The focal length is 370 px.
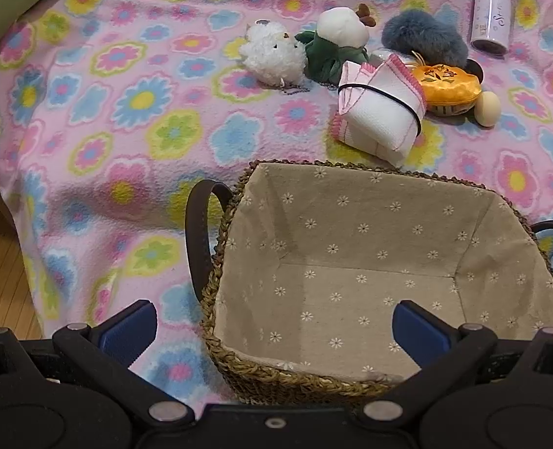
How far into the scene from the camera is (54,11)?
36.8cm

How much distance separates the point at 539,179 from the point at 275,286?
287 mm

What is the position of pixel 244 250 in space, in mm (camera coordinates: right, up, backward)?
(-21, -17, -237)

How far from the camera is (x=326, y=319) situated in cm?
28.7

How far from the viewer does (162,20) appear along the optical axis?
43.9cm

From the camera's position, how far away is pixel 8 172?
351mm

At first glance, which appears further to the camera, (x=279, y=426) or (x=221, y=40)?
(x=221, y=40)

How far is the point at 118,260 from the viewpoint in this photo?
31.4 centimetres

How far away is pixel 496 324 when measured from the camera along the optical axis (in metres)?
0.248

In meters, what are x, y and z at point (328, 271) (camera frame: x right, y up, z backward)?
(0.046, -0.042, -0.322)

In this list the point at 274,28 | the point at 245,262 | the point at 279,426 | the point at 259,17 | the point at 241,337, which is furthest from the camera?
the point at 259,17

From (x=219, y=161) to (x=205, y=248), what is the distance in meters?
0.126

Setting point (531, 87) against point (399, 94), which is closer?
point (399, 94)

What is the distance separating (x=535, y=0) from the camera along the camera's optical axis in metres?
0.392

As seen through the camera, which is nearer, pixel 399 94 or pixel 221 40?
pixel 399 94

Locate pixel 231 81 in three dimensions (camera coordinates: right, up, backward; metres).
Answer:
(-0.047, 0.148, -0.356)

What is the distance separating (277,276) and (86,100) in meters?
0.277

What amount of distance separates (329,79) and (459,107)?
0.138m

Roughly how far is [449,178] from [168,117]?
10.42 inches

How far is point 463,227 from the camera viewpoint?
30.1 cm

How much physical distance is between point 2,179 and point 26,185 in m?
0.102

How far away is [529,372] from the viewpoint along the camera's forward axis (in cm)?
6.3

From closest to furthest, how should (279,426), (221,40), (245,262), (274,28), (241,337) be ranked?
(279,426)
(241,337)
(245,262)
(274,28)
(221,40)
